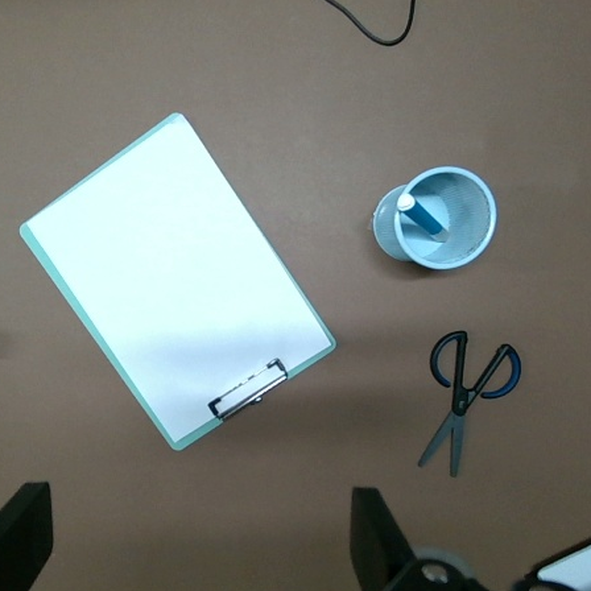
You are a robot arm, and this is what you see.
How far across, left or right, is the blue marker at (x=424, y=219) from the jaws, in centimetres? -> 19.2 centimeters to the right
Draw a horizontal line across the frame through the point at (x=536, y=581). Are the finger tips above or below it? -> above
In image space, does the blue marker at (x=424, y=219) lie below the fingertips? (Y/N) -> N
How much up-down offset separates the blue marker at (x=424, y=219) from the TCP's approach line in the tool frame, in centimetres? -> 11.1 centimeters up
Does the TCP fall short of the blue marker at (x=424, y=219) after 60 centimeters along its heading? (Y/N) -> N
